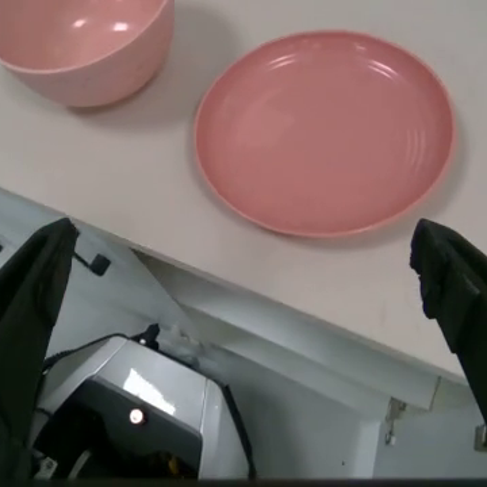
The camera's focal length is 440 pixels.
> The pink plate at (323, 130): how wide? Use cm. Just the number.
17.2
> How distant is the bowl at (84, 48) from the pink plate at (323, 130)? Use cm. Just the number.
22.8
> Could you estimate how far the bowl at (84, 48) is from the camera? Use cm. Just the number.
39.4
